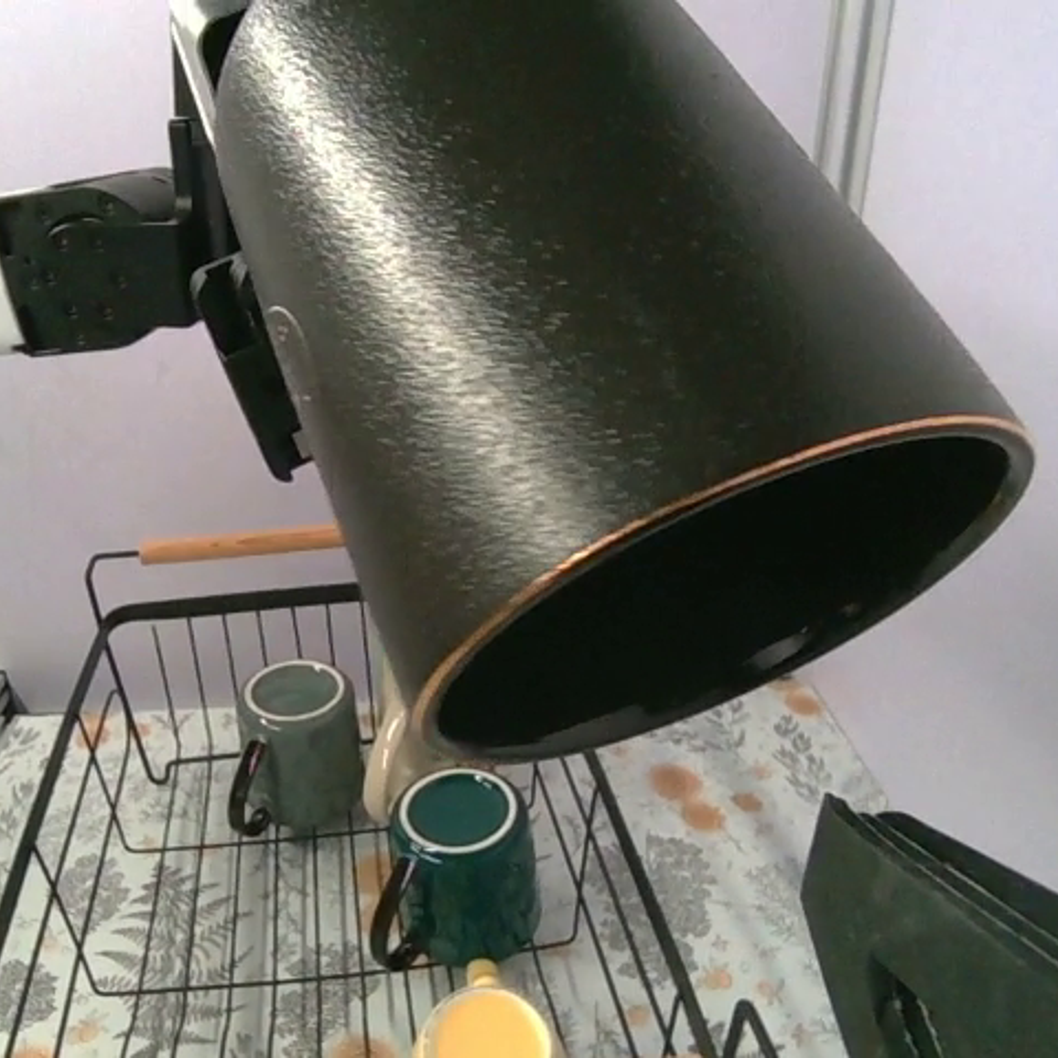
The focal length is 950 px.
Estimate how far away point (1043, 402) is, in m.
0.50
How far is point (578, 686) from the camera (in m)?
0.14
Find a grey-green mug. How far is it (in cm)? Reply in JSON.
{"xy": [300, 746], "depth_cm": 64.7}
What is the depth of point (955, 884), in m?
0.08
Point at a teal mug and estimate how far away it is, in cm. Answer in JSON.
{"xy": [463, 860], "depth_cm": 52.9}
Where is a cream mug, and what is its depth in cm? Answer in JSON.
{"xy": [395, 761], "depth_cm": 63.0}
